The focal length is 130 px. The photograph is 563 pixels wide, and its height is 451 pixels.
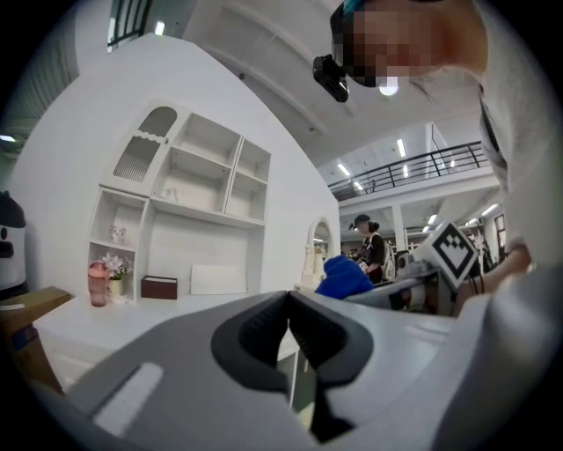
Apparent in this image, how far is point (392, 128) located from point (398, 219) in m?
3.677

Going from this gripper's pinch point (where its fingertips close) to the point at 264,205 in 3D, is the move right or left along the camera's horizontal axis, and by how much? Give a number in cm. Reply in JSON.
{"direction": "left", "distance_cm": 16.0}

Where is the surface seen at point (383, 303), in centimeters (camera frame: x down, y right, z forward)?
(8.0, 10.1, 10.5)

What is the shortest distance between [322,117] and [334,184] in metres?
2.599

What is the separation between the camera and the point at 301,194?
1.601m

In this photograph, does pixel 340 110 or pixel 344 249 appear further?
pixel 344 249

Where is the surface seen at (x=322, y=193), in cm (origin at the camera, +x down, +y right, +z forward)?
(-50.6, 58.5, 200.0)

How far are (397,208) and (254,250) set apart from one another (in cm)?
382.8

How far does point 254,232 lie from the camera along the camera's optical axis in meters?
1.005

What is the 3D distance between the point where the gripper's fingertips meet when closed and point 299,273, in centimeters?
140.8

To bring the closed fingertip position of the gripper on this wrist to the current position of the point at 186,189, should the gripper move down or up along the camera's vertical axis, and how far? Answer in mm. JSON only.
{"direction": "up", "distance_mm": 305}

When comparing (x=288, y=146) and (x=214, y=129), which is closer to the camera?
(x=214, y=129)

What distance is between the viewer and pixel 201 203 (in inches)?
33.66

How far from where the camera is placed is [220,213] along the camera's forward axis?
0.718m

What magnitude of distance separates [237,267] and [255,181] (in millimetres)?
674

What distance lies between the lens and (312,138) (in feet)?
15.566

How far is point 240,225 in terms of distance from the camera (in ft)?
3.129

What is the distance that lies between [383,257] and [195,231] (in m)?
1.741

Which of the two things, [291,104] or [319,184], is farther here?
[291,104]

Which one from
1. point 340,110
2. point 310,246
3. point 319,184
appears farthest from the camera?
point 340,110

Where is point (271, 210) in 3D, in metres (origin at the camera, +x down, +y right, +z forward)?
(-0.137, -0.130, 1.227)

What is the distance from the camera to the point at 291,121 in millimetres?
4172

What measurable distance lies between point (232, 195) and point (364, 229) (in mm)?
1374

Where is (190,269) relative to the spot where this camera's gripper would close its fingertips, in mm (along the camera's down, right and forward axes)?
(241, -633, 628)

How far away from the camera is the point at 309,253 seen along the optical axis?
5.100 ft

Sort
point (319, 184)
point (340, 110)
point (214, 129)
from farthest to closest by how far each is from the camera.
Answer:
1. point (340, 110)
2. point (319, 184)
3. point (214, 129)

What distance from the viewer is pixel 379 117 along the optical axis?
331.8cm
